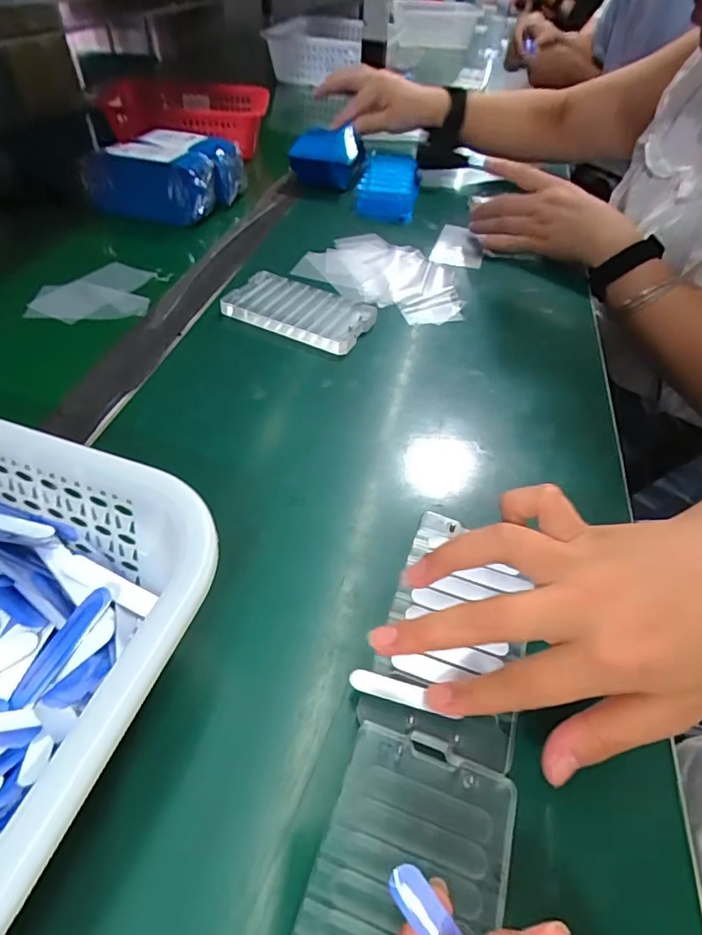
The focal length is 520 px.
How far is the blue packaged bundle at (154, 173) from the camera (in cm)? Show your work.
Endpoints: (85, 161), (243, 190)
Actual size ≈ 18.6 cm
Apparent size = sqrt((243 - 85)^2 + (190 - 161)^2) = 161 px
Distance from the camera = focal length * actual size / apparent size = 520 * 18.6 / 161 = 60.1 cm
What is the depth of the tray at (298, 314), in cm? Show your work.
Endpoints: (232, 290), (362, 334)
Actual size ≈ 12.2 cm
Apparent size = sqrt((362 - 232)^2 + (334 - 290)^2) = 137 px
Distance from the camera = focal length * actual size / apparent size = 520 * 12.2 / 137 = 46.3 cm
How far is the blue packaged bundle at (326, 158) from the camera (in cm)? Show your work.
Endpoints: (288, 158), (364, 158)
Actual size ≈ 9.8 cm
Apparent size = 364 - 288 = 76 px
Distance from the camera = focal length * actual size / apparent size = 520 * 9.8 / 76 = 67.1 cm
